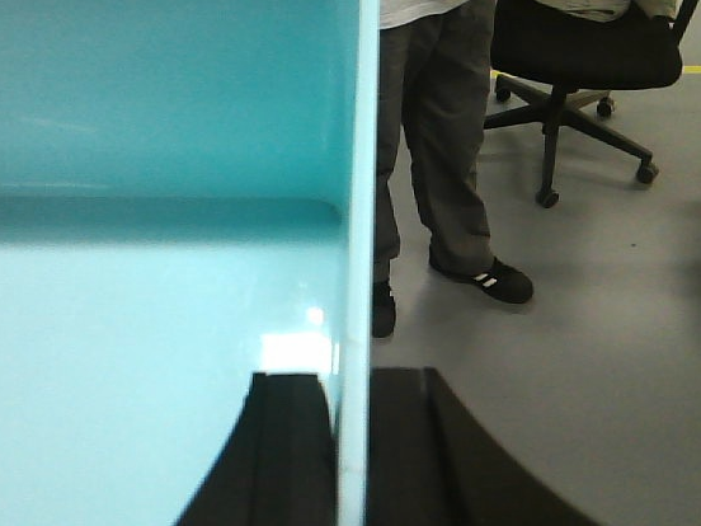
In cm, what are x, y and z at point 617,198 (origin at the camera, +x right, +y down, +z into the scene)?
(74.2, -17.9, 176.3)

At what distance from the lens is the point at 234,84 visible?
8.64 inches

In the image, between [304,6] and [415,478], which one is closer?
[415,478]

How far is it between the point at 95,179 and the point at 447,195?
1.179 m

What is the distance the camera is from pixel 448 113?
121.5cm

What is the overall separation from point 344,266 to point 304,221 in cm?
2.9

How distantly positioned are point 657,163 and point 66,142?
1.917 m

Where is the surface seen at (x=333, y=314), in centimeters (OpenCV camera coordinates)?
(-0.6, 1.9, 23.0)

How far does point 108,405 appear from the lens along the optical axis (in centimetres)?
21.3

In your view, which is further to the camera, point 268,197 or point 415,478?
point 268,197

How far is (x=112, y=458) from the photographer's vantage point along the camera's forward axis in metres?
0.203

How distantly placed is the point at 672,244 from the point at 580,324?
1.255 feet

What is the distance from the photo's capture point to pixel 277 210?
263mm

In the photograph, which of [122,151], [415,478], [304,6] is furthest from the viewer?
[122,151]

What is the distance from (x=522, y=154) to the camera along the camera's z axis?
6.271 feet

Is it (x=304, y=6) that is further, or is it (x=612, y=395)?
(x=612, y=395)

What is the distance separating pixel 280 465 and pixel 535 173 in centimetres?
187.4

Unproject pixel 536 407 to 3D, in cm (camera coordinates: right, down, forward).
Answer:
(39.9, 30.9, 137.1)

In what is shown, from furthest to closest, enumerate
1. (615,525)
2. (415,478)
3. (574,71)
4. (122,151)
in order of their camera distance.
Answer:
(574,71), (615,525), (122,151), (415,478)

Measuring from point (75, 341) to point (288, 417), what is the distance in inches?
6.18

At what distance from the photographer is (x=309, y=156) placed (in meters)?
0.244

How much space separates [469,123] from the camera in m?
1.242

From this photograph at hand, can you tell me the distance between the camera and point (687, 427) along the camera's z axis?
52.66 inches
